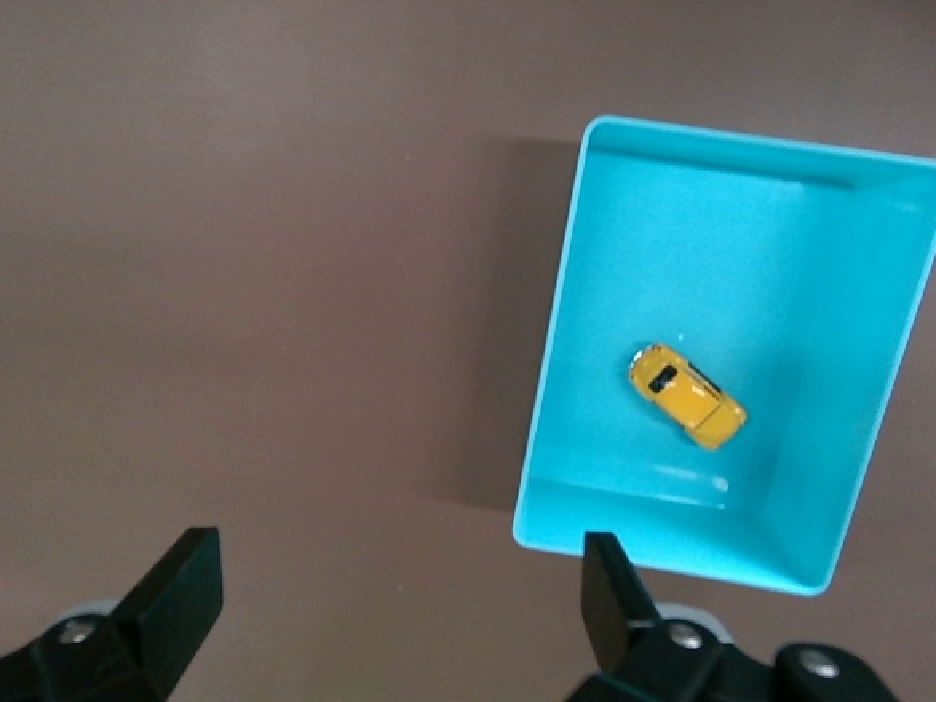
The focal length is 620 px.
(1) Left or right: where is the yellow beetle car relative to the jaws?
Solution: right
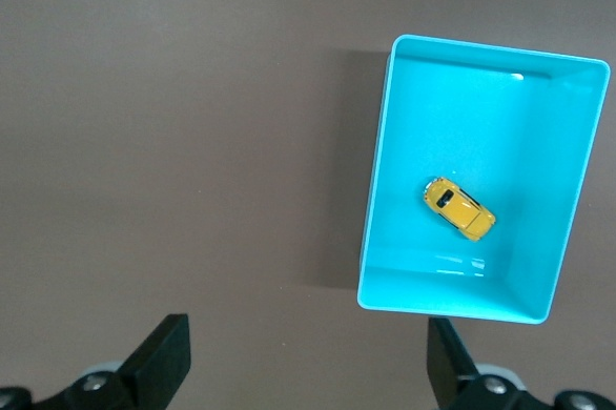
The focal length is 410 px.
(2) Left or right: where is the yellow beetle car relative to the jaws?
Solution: right
